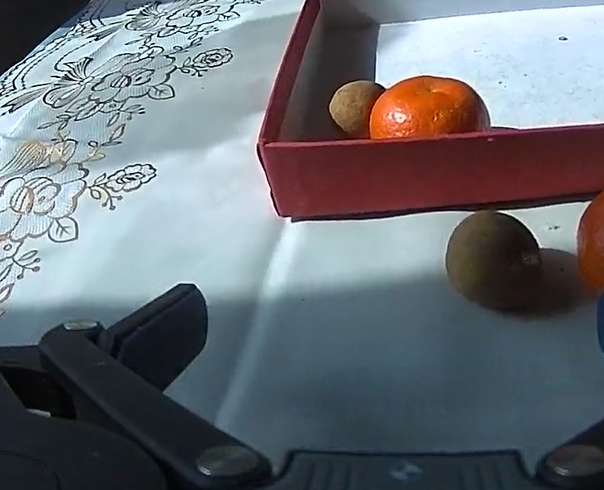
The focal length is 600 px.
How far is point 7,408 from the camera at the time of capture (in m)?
0.07

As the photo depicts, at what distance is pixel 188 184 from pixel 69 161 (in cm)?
8.5

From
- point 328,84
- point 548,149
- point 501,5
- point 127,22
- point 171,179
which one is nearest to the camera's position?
point 548,149

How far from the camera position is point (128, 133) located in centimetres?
31.3

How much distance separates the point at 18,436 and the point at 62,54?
44.5 cm

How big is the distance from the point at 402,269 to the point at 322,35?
0.639 ft

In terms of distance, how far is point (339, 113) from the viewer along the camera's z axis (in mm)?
249

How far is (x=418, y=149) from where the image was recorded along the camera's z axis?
0.20 metres

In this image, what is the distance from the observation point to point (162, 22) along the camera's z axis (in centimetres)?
45.0

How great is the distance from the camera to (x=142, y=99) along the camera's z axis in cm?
34.0

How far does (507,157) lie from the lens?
197 millimetres

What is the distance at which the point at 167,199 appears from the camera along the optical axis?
26.1 cm

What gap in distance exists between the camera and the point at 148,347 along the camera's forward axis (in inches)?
4.74

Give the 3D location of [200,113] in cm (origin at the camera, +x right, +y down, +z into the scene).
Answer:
(-5.5, -6.9, 31.5)

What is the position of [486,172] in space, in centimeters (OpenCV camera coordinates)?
(6.5, -2.5, 20.4)

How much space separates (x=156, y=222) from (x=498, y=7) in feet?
0.80

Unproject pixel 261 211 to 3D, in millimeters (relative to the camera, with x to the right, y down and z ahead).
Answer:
(-16, -13, 242)

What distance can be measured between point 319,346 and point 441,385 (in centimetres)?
4.0

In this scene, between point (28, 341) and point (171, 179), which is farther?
point (171, 179)

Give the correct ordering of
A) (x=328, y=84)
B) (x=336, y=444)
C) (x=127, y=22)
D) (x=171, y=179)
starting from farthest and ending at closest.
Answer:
1. (x=127, y=22)
2. (x=328, y=84)
3. (x=171, y=179)
4. (x=336, y=444)

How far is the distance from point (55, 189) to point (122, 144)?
4.5 centimetres

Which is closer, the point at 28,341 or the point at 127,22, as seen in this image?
the point at 28,341

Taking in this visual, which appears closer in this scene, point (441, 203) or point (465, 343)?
point (465, 343)
